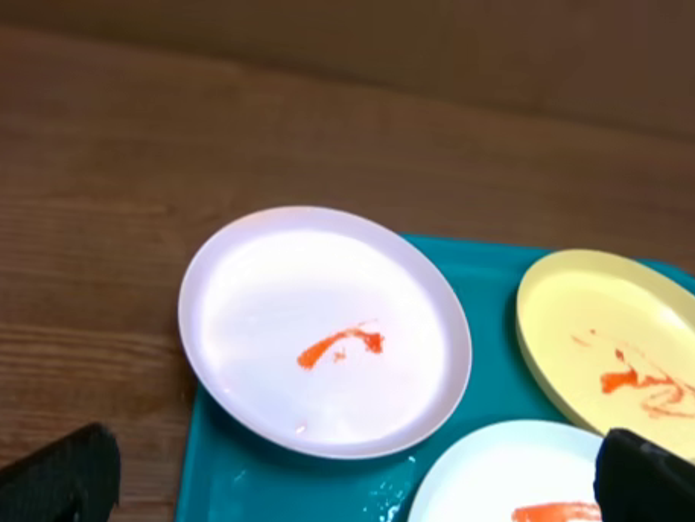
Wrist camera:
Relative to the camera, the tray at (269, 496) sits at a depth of 0.26m.
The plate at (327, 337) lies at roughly 0.32m from the camera.
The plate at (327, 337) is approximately 0.18m in width.
